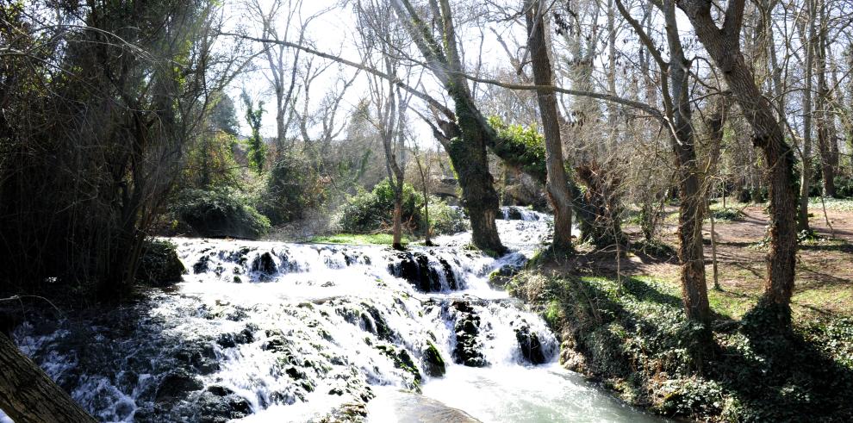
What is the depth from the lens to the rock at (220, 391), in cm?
632.8
